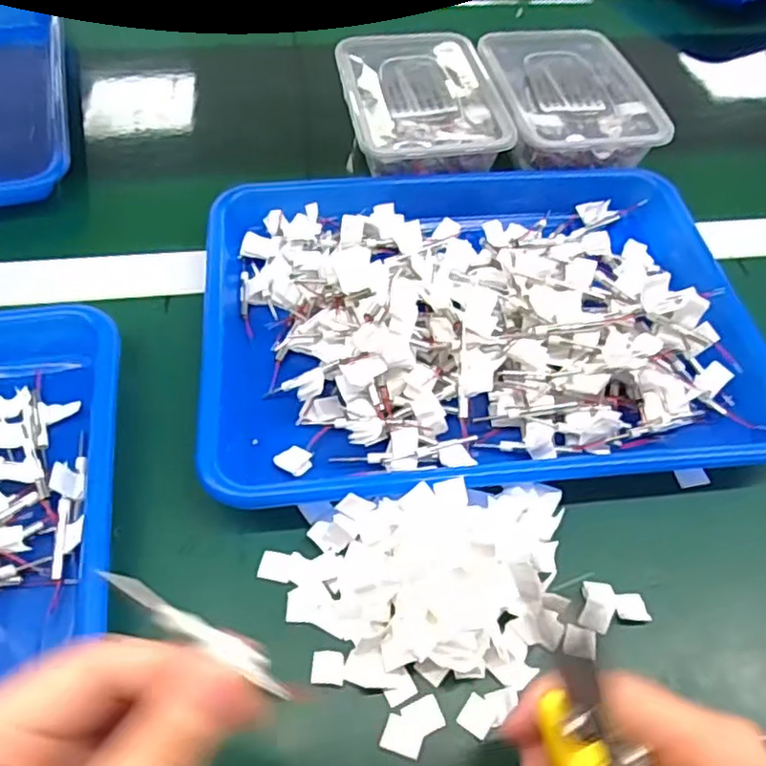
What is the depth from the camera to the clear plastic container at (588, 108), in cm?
53.9
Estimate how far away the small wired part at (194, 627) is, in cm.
19.0
